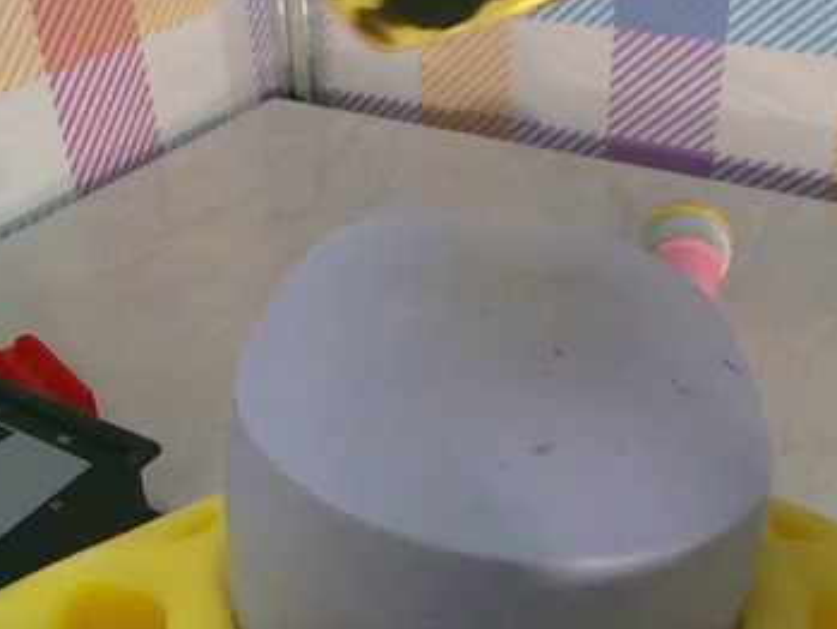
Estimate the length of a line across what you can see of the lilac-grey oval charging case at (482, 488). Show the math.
Physical size ≈ 3.5 cm
Opposite edges: (226, 488), (771, 488)
Size in pixels = 771 − 226 = 545 px
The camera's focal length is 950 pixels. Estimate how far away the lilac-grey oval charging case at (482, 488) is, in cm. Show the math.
Distance = focal length × physical size / size in pixels = 950 × 3.5 / 545 = 6.1 cm
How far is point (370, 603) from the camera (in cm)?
5.3
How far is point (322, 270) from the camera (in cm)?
7.4
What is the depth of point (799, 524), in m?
0.074
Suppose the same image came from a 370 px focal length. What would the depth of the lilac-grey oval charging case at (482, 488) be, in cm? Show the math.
Distance = focal length × physical size / size in pixels = 370 × 3.5 / 545 = 2.4 cm
